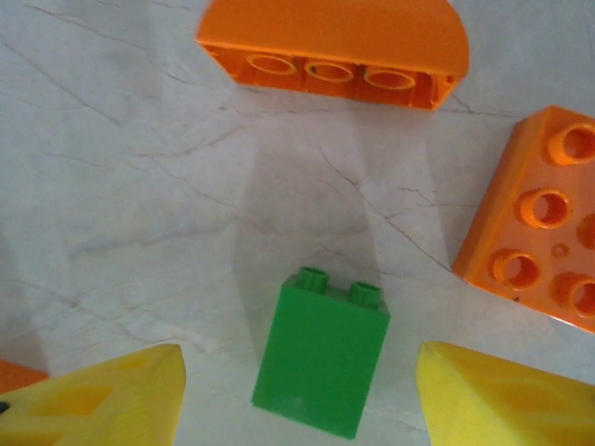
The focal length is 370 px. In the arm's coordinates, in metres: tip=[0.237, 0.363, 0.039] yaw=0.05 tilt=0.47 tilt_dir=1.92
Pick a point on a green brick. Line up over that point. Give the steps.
Green brick: pixel (327, 334)
Going straight down, the gripper lands at: (304, 348)
Offset right in the picture: about 0.006 m
Offset up in the picture: about 0.005 m
Picture right, in the arm's axes = (cos(yaw), sin(yaw)) = (cos(0.05), sin(0.05)) = (0.999, 0.050)
Picture up, in the arm's axes = (-sin(yaw), cos(yaw)) = (-0.050, 0.999)
Move = offset right * picture right + offset up * picture up = 0.006 * (0.999, 0.050) + 0.005 * (-0.050, 0.999) = (0.006, 0.005) m
Target = tip + move = (0.237, 0.363) + (0.006, 0.005) = (0.243, 0.368) m
Length of the move = sqrt(0.006^2 + 0.005^2) = 0.008 m
Lined up already (within 0.02 m)? 0.008 < 0.02, so yes
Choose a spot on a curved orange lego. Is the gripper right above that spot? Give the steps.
Curved orange lego: pixel (395, 51)
Going straight down, the gripper lands at: (304, 348)
Offset right in the picture: about 0.024 m
Offset up in the picture: about 0.073 m
Picture right, in the arm's axes = (cos(yaw), sin(yaw)) = (cos(0.05), sin(0.05)) = (0.999, 0.050)
Picture up, in the arm's axes = (-sin(yaw), cos(yaw)) = (-0.050, 0.999)
Move = offset right * picture right + offset up * picture up = 0.024 * (0.999, 0.050) + 0.073 * (-0.050, 0.999) = (0.020, 0.074) m
Target = tip + move = (0.237, 0.363) + (0.020, 0.074) = (0.257, 0.437) m
Length of the move = sqrt(0.020^2 + 0.074^2) = 0.077 m
Lined up (within 0.02 m)? 0.077 >= 0.02, so no
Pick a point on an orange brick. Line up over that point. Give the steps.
Orange brick: pixel (527, 251)
Going straight down, the gripper lands at: (304, 348)
Offset right in the picture: about 0.055 m
Offset up in the picture: about 0.028 m
Picture right, in the arm's axes = (cos(yaw), sin(yaw)) = (cos(0.05), sin(0.05)) = (0.999, 0.050)
Picture up, in the arm's axes = (-sin(yaw), cos(yaw)) = (-0.050, 0.999)
Move = offset right * picture right + offset up * picture up = 0.055 * (0.999, 0.050) + 0.028 * (-0.050, 0.999) = (0.054, 0.031) m
Target = tip + move = (0.237, 0.363) + (0.054, 0.031) = (0.291, 0.394) m
Length of the move = sqrt(0.054^2 + 0.031^2) = 0.062 m
Lined up already (within 0.02 m)? 0.062 >= 0.02, so no
